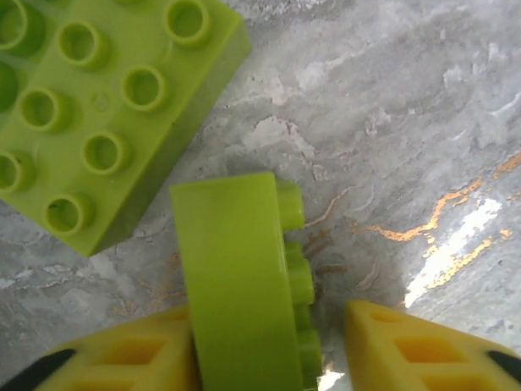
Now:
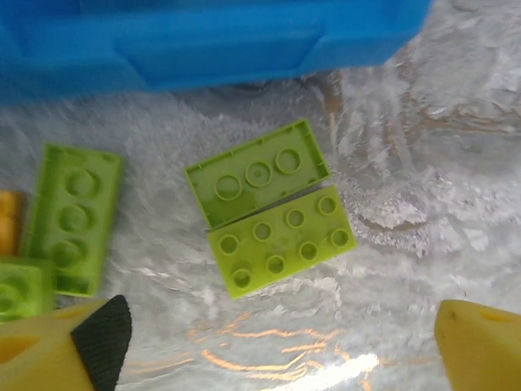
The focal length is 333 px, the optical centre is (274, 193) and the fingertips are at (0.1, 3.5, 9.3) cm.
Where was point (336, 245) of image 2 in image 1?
[181, 38]
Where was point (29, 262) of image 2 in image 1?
out of view
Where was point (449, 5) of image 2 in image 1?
out of view
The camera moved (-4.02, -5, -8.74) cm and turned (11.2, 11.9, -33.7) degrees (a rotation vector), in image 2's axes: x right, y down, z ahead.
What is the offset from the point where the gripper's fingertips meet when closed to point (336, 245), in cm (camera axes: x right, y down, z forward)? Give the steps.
Match in image 1: (181, 38)
Lens distortion: small
With the camera's turn undone = (181, 38) rotated by (-11.2, -11.9, 33.7) degrees = (200, 60)
Shift in y = 60 - 245 = -185 px
Pixels from centre = 60 - 193 = -133 px
Depth = (focal length * move down - pixels from centre * move ahead) / shift = (333 * (-5) - (-133) * (-8.74)) / (-185) = (-1665 - 1162.42) / (-185) = -2827.42 / (-185) = 15.3 cm
Right of the camera = (x - centre x) * depth / focal length = (336 - 274) * 15.3 / 333 = 2.8 cm
Down from the camera = (y - centre y) * depth / focal length = (245 - 193) * 15.3 / 333 = 2.4 cm
Offset = (right, down, depth) - fingertips = (2.8, 2.4, 15.3) - (0.1, 3.5, 9.3) = (2.7, -1.1, 6.0) cm
Is that point where the fingertips would close? no
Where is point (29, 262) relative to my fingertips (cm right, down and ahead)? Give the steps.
Match in image 1: out of view, so can't triangulate
Depth by eye ≈ 13.5 cm
Right of the camera ≈ -10.1 cm
Down from the camera ≈ 2.8 cm
Offset = (right, down, depth) - fingertips = (-10.1, 2.8, 13.5) - (0.1, 3.5, 9.3) = (-10.2, -0.7, 4.2) cm
Is that point where the fingertips would close? no
